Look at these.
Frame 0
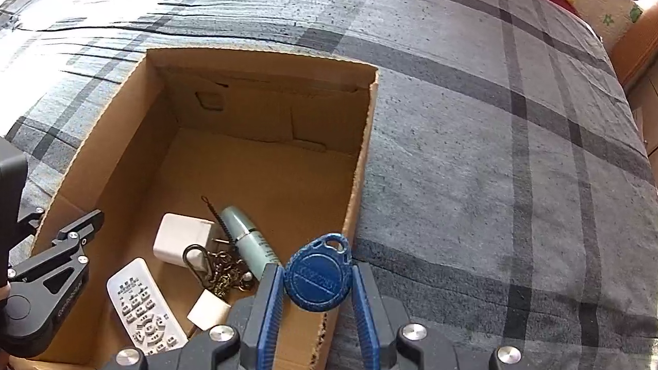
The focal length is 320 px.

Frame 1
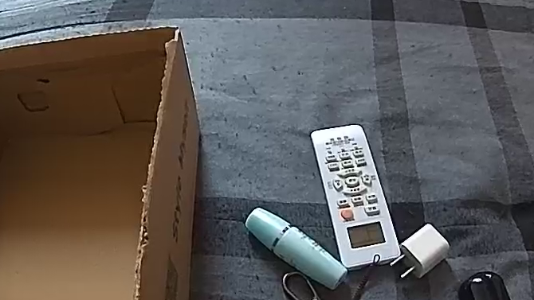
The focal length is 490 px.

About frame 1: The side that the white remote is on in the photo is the right.
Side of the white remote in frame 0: left.
